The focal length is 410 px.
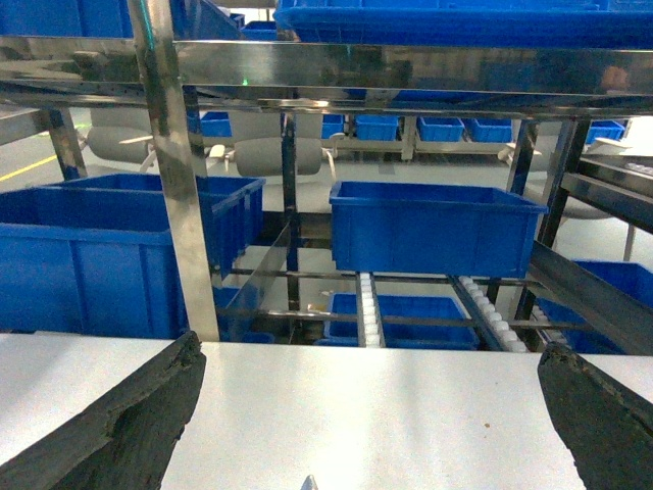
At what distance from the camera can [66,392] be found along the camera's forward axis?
451mm

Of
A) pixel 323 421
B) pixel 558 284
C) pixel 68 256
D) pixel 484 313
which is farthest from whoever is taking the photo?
pixel 558 284

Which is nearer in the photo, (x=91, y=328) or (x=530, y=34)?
(x=530, y=34)

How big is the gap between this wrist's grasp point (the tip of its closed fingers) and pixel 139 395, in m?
0.053

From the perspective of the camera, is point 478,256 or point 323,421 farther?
point 478,256

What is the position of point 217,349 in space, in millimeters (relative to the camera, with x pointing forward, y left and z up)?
(508, 148, -122)

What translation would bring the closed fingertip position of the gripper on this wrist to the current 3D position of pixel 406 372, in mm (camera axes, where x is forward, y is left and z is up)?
(387, -74, -121)

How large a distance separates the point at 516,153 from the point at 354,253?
1.802 ft

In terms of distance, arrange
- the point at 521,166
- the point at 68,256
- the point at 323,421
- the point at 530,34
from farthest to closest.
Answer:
1. the point at 521,166
2. the point at 68,256
3. the point at 323,421
4. the point at 530,34

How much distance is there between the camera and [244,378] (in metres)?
0.472

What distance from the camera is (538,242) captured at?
3.338ft

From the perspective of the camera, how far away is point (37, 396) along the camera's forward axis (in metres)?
0.447

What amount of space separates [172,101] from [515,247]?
77.6 centimetres

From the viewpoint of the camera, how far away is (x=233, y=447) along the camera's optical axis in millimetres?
395

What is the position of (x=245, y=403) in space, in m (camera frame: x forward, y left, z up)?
(0.442, 0.099, -0.165)

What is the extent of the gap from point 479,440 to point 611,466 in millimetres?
371

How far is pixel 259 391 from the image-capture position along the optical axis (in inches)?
17.97

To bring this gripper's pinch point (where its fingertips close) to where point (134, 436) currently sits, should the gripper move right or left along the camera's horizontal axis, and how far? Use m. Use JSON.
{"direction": "left", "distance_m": 0.044}

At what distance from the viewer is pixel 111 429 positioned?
0.066m

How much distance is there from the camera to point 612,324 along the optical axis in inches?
28.45

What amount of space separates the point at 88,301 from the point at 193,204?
285 mm

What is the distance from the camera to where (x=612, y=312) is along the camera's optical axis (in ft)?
2.388

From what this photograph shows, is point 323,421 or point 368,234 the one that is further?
point 368,234

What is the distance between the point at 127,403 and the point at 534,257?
3.534 feet

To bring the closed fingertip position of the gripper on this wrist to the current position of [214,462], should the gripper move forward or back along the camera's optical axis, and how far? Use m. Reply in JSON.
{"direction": "forward", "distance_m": 0.280}

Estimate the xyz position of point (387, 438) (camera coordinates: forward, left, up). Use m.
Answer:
(0.410, -0.050, -0.187)

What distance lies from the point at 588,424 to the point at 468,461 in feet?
1.153
